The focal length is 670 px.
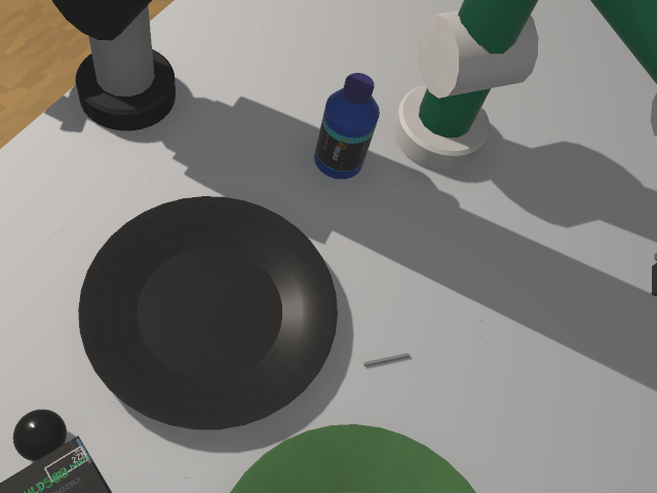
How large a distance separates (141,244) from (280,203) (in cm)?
16.0

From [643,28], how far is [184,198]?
449 mm

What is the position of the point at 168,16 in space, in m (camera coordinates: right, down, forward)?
(-0.207, -0.298, 0.862)

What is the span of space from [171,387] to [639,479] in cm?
44.3

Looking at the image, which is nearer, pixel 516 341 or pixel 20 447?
pixel 20 447

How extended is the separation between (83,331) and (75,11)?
0.305m

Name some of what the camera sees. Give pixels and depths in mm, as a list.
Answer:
- ball (39,433): 537 mm
- bottle (347,127): 697 mm
- plate (207,312): 656 mm

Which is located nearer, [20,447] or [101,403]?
[20,447]

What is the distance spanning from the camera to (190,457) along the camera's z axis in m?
0.588

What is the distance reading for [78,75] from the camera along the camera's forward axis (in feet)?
2.441

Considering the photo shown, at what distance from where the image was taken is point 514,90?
0.889 metres

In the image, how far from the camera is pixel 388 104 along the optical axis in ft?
2.763

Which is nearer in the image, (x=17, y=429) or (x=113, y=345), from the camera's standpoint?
(x=17, y=429)

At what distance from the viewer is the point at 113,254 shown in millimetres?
656

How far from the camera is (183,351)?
63.2cm

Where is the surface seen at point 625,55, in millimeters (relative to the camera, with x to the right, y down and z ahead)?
(411, -264, 958)

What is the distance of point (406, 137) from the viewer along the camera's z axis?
784 millimetres

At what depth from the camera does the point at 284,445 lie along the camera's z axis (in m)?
0.585
